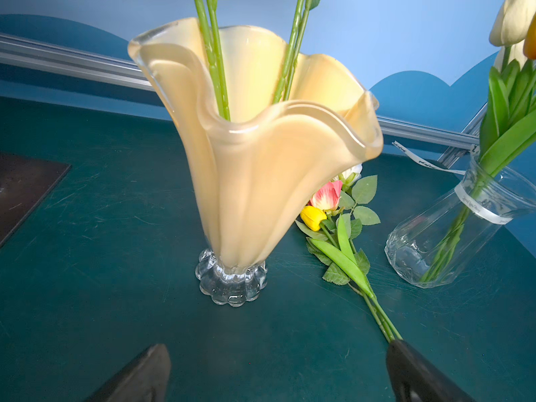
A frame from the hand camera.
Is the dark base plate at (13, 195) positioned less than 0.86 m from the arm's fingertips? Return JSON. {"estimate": true}
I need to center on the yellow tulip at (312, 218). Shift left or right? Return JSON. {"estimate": "right"}
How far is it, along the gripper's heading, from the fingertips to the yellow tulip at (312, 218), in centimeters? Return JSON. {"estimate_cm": 24}
